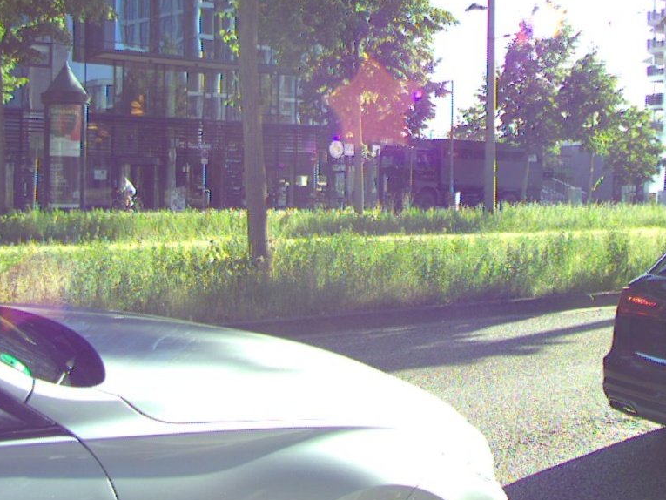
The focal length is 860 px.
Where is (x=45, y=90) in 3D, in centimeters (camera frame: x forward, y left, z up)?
(2795, 975, 520)

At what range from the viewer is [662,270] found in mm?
4779

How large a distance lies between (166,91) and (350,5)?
2716 centimetres

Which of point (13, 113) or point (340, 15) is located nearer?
point (340, 15)

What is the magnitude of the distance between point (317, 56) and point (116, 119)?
3406cm

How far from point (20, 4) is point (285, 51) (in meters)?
6.90

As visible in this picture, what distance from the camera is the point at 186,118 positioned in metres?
48.1

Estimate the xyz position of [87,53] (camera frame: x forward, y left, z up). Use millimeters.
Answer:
(46460, 13856, 10583)

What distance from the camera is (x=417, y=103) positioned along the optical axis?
127ft

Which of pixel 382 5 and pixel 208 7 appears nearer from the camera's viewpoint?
pixel 208 7

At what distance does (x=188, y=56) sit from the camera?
4687 centimetres

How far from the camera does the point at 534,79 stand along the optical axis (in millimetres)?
44543

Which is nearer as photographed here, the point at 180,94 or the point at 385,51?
the point at 385,51

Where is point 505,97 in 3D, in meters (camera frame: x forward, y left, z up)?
(44.47, -8.71, 7.59)

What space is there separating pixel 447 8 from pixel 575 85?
695 cm

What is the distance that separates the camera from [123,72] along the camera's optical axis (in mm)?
55589

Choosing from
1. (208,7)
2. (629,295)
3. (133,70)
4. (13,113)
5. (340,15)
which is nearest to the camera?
(629,295)

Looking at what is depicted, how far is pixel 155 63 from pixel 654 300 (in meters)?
48.9

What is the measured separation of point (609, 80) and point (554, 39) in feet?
47.6

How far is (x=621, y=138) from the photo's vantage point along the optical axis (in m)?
50.5

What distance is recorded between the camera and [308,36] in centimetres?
2122

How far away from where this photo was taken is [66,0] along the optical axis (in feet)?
58.9

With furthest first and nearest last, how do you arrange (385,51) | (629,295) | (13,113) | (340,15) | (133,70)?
(133,70) > (13,113) > (385,51) > (340,15) > (629,295)
